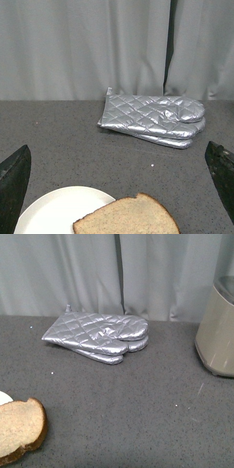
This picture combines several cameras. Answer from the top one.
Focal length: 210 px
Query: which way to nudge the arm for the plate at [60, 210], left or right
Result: left
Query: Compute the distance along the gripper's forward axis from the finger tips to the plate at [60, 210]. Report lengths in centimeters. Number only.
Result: 13.9
